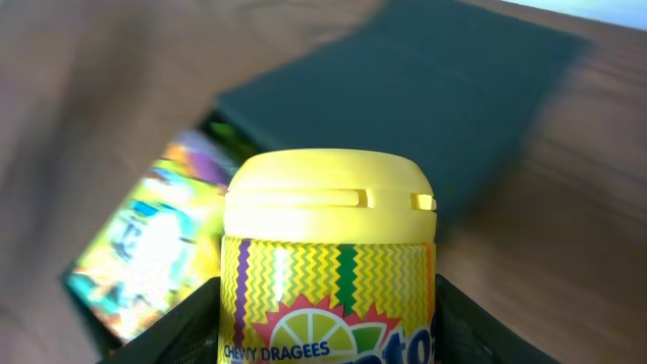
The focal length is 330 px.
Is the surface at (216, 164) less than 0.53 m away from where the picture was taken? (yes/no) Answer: Yes
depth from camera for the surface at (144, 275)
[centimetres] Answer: It's roughly 23 cm from the lens.
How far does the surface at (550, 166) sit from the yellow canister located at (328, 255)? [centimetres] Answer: Straight line: 26 cm.
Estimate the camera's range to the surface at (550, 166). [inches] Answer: Maybe 10 in.
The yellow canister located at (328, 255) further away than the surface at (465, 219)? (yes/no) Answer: No
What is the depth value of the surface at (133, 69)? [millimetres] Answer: About 448 mm from the camera.
